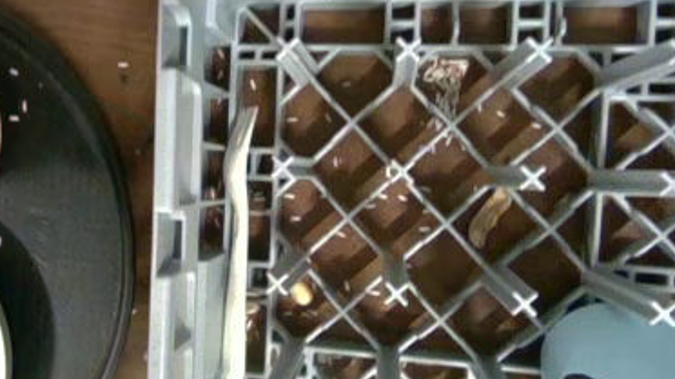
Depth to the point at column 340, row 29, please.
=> 0.348 m
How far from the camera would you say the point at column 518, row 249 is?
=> 0.334 m
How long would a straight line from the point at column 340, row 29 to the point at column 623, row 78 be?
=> 0.148 m
